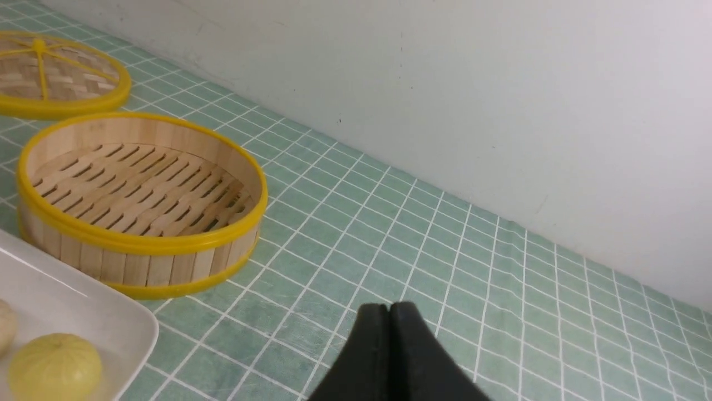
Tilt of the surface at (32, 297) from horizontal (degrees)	9 degrees
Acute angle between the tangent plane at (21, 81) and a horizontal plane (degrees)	9 degrees
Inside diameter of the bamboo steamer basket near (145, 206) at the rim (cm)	21 cm
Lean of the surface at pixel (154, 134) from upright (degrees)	9 degrees
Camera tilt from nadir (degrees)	59 degrees
